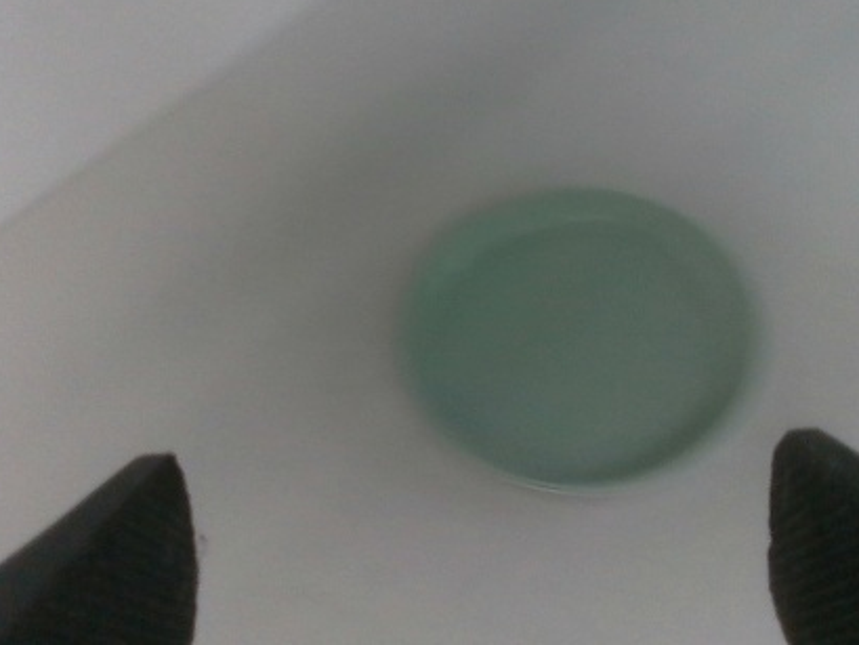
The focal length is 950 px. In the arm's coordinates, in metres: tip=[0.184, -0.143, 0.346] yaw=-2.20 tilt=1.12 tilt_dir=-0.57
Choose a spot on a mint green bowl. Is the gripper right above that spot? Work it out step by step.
Mint green bowl: at (578, 311)
Spot straight below the gripper: below the picture
Error right in the picture ≈ 0.019 m
Error up in the picture ≈ 0.277 m
Picture right, in the arm's axes = (cos(yaw), sin(yaw)) = (cos(-2.20), sin(-2.20)) = (-0.589, -0.808)
Picture up, in the arm's axes = (-sin(yaw), cos(yaw)) = (0.808, -0.589)
Move = error right × picture right + error up × picture up = 0.019 × (-0.589, -0.808) + 0.277 × (0.808, -0.589) = (0.213, -0.179) m
New position = tip + move = (0.184, -0.143) + (0.213, -0.179) = (0.397, -0.322) m
Distance to move = √(0.213² + (-0.179)²) = 0.278 m
Lined up (within 0.02 m)? 0.278 ≥ 0.02, so no
